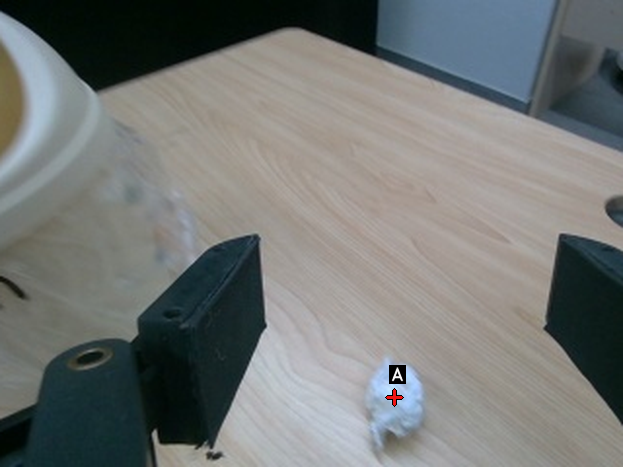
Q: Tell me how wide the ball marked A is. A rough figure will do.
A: approx. 30 mm
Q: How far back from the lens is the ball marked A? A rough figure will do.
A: approx. 218 mm
